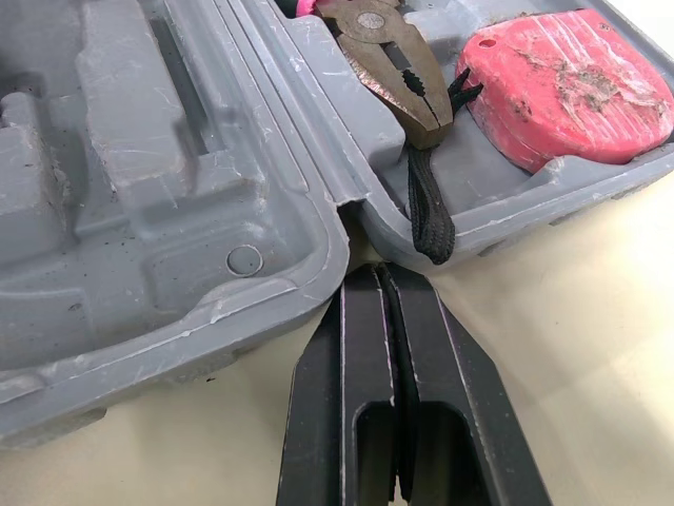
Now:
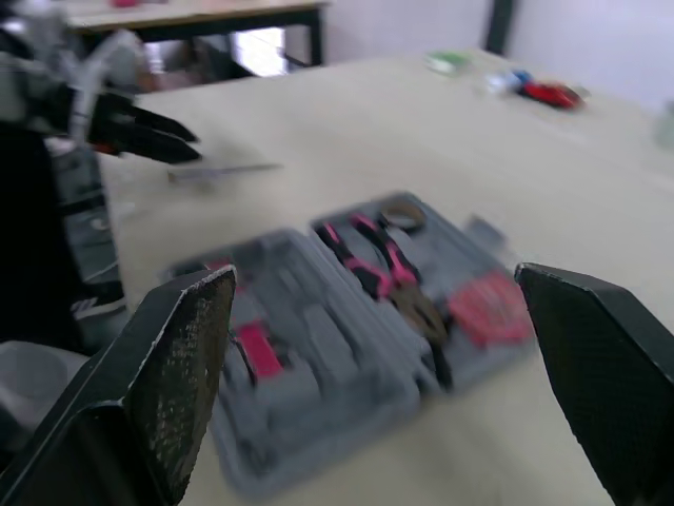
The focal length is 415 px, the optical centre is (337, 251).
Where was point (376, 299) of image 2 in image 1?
[289, 11]
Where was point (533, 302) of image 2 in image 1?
on the gripper
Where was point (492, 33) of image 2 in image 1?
out of view
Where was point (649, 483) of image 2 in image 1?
on the gripper
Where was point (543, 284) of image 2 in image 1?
on the gripper
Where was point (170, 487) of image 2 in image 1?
on the gripper
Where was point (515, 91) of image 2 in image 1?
out of view
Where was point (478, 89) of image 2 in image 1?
out of view
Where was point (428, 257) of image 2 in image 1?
out of view
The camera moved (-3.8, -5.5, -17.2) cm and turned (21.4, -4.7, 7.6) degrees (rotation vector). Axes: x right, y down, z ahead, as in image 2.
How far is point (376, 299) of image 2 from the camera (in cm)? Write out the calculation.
Same point in image 1: (289, 11)
Lens distortion: small
Without the rotation = (289, 11) rotated by (-21.4, 4.7, -7.6) degrees = (310, 194)
Parallax in y = 194 − 299 = -105 px
Pixels from centre = 194 − 251 = -57 px
Depth = (focal length × move down − pixels from centre × move ahead) / parallax = (415 × (-5.5) − (-57) × (-17.2)) / (-105) = (-2282.5 − 980.4) / (-105) = -3262.9 / (-105) = 31.1 cm
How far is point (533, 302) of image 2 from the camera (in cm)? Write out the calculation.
Same point in image 1: it moves with the camera, so can't triangulate
Estimated depth ≈ 9.4 cm
